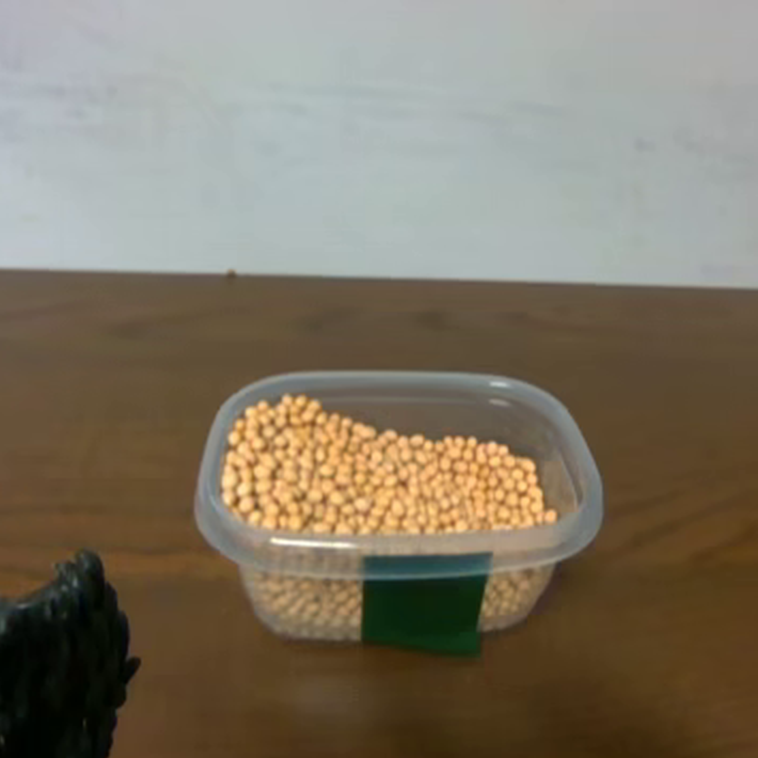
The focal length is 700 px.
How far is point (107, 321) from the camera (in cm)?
50.4
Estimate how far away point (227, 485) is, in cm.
25.6
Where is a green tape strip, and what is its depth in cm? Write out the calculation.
Position in the image: (419, 609)
Endpoints: (363, 598), (478, 604)
Size in pixels = sqrt((478 - 363)**2 + (604 - 598)**2) = 115 px
True size ~ 4.4 cm
Depth = focal length * true size / size in pixels = 700 * 4.4 / 115 = 26.8 cm
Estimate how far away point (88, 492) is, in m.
0.348
